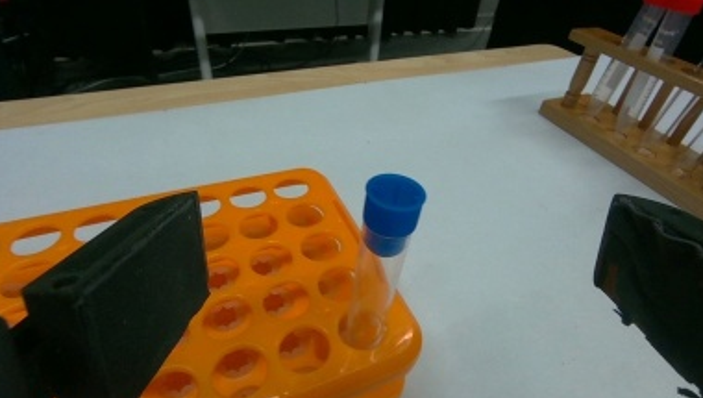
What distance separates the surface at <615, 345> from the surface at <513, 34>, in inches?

55.0

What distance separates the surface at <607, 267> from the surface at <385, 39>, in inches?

95.8

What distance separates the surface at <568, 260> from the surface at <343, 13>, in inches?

67.6

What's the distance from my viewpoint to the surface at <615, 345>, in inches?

8.1

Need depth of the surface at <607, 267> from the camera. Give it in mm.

81

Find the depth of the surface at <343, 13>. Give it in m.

1.737

